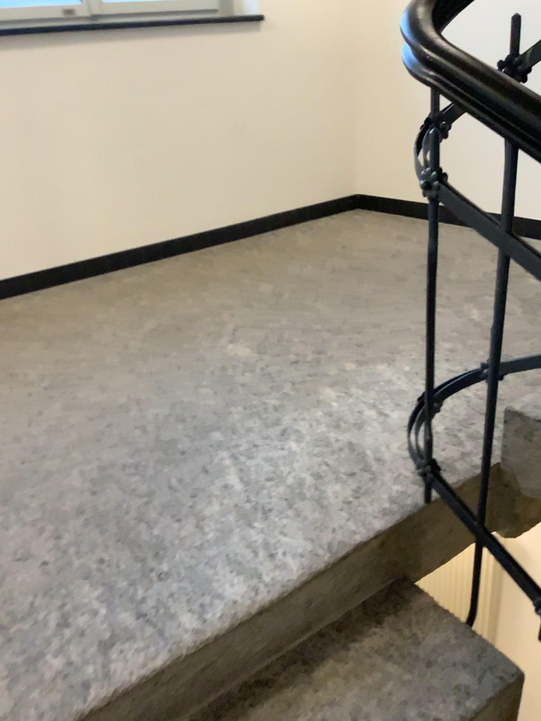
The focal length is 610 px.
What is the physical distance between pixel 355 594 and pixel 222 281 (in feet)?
5.83

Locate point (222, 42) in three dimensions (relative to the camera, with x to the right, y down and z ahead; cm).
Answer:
(-23, -155, 303)

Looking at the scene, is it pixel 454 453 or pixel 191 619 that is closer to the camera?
pixel 191 619

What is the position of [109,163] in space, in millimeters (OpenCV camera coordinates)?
(-763, -907, 2902)

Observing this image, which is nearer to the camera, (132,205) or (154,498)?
(154,498)

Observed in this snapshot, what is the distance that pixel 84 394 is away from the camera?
1.88 metres

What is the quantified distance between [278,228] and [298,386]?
1919 mm

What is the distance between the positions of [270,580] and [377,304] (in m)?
1.41

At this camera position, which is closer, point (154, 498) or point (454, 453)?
point (154, 498)

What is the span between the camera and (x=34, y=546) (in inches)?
50.2

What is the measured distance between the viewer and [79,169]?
283 cm

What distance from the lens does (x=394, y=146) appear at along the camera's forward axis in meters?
3.46

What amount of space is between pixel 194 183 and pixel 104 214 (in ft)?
1.70

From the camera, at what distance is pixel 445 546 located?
1387 millimetres

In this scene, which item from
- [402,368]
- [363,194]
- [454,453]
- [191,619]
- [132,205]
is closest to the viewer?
[191,619]

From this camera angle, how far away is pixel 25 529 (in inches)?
52.2

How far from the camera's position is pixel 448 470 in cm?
148

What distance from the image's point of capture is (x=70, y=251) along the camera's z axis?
292cm

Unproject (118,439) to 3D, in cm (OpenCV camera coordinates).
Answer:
(-40, 23, 162)

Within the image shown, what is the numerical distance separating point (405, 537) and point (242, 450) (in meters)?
0.45

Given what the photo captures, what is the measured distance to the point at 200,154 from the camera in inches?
124

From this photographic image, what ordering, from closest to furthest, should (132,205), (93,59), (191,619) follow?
1. (191,619)
2. (93,59)
3. (132,205)

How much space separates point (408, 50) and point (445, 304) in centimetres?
136
